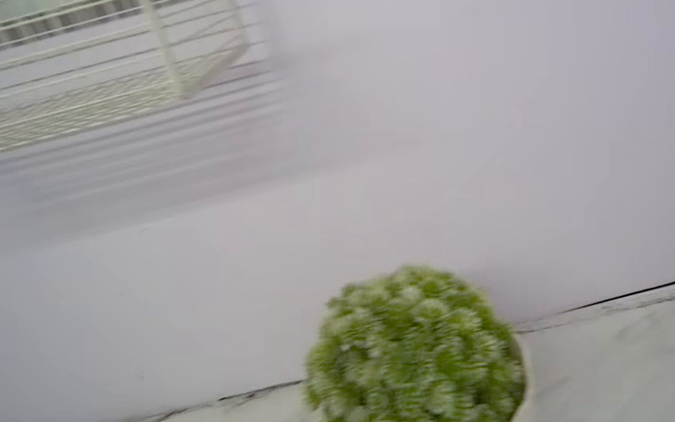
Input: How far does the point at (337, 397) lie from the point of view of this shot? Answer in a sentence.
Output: The camera sees the point at (337, 397) at a depth of 31.1 centimetres.
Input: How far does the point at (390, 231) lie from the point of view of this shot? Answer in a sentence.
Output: The camera sees the point at (390, 231) at a depth of 48.6 centimetres.
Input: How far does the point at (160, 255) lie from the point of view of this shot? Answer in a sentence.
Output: The camera sees the point at (160, 255) at a depth of 50.9 centimetres.
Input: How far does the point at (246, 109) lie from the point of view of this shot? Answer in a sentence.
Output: The camera sees the point at (246, 109) at a depth of 45.2 centimetres.
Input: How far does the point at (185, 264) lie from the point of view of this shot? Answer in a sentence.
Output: The camera sees the point at (185, 264) at a depth of 51.1 centimetres.
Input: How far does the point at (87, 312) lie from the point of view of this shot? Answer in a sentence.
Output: The camera sees the point at (87, 312) at a depth of 53.8 centimetres.
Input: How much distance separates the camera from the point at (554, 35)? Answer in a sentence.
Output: From the look of it, the point at (554, 35) is 41.2 centimetres from the camera.
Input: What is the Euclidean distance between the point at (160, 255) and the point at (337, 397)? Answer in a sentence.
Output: Measured in 3D, the distance from the point at (160, 255) to the point at (337, 397) is 26.1 centimetres.
